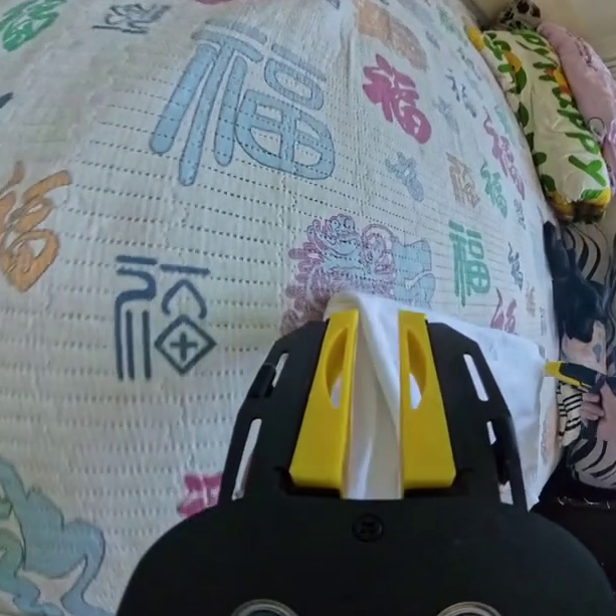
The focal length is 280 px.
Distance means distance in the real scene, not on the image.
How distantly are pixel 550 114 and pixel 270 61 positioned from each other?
47.55 inches

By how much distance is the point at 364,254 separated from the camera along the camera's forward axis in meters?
0.246

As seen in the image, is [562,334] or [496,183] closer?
[496,183]

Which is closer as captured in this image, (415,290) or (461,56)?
(415,290)

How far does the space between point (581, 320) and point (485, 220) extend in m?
0.601

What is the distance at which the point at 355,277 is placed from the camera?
23.7cm

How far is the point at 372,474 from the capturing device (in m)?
0.213

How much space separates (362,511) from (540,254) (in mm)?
829

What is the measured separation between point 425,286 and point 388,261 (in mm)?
60

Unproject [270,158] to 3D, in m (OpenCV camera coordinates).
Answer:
(-0.034, -0.116, 0.206)

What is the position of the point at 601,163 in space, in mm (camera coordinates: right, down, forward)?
(1157, -620, 633)

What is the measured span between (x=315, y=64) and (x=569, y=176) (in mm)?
1074

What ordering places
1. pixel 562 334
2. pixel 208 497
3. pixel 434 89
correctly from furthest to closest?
pixel 562 334 → pixel 434 89 → pixel 208 497

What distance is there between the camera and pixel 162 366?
0.159 m

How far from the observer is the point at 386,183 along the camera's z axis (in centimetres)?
27.4

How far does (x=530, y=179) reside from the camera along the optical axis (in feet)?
2.231

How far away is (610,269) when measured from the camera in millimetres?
724

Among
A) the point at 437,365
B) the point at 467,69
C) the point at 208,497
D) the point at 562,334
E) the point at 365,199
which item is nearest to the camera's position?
the point at 437,365

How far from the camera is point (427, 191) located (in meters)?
0.312

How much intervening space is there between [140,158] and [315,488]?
7.93 inches

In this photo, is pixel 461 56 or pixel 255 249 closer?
pixel 255 249

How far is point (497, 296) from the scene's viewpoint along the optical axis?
1.227 feet

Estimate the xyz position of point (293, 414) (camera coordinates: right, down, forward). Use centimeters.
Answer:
(-0.5, 3.0, 7.9)
